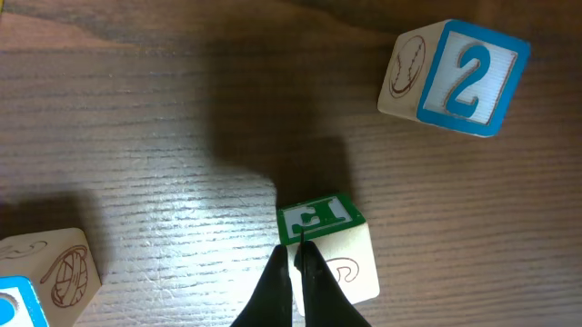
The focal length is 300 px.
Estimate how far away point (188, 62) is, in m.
0.105
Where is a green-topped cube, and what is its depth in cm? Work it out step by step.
Pixel: (322, 216)
Opposite edges: (278, 228), (354, 207)
Size in the image = sqrt((354 - 278)^2 + (228 - 207)^2) = 79 px
Physical size: about 2.9 cm
Depth = focal length * physical size / size in the image = 300 * 2.9 / 79 = 11.0 cm
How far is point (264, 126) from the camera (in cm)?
11.4
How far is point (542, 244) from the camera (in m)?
0.145
